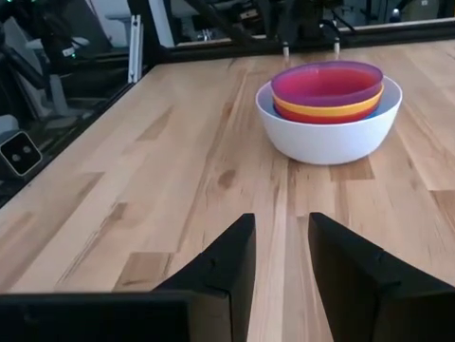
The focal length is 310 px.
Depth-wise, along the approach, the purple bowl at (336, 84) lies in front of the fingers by 0.306 meters.
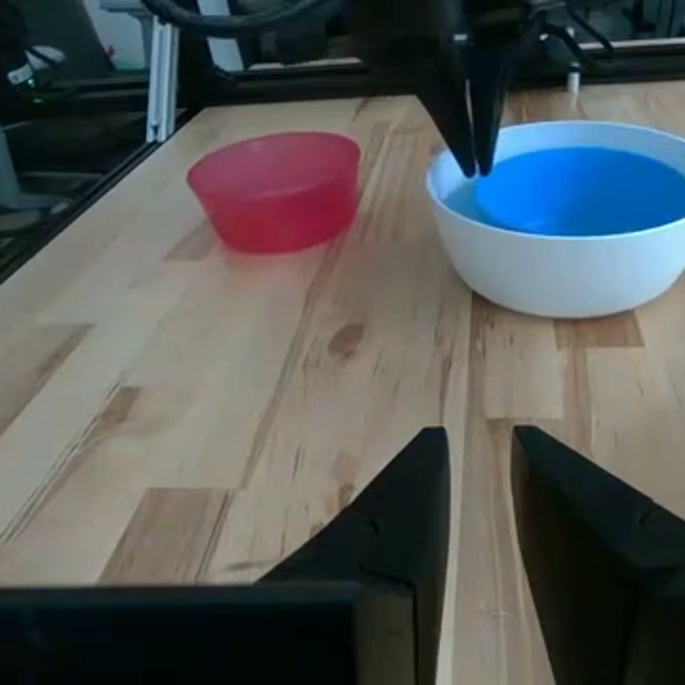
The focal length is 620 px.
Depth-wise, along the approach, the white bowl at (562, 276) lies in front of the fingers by 0.200 meters.
